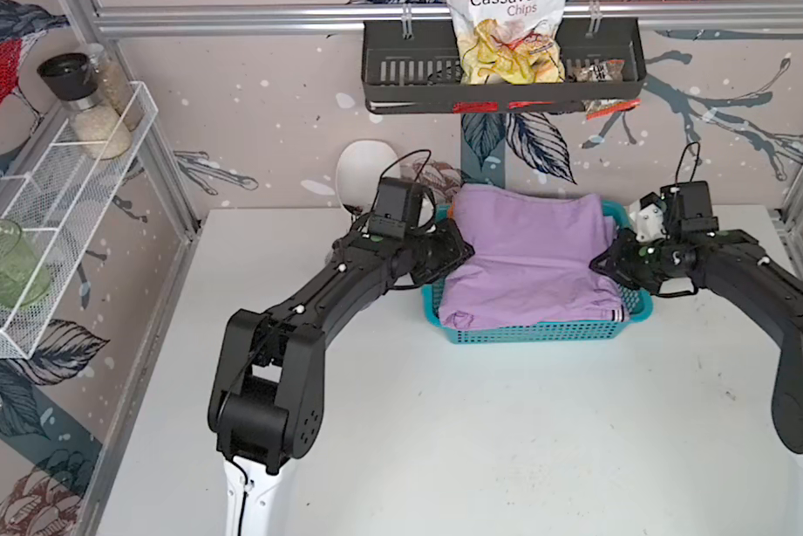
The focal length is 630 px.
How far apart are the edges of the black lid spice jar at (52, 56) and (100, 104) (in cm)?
8.1
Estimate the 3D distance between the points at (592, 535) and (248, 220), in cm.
83.6
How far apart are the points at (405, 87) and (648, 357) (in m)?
0.570
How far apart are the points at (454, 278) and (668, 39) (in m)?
0.521
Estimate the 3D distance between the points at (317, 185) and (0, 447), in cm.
65.2
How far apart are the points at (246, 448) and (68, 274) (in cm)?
32.5
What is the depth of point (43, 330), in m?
0.687
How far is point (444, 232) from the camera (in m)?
0.917
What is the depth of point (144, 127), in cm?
92.3
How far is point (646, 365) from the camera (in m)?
1.013
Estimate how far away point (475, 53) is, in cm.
88.8
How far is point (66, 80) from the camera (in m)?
0.801
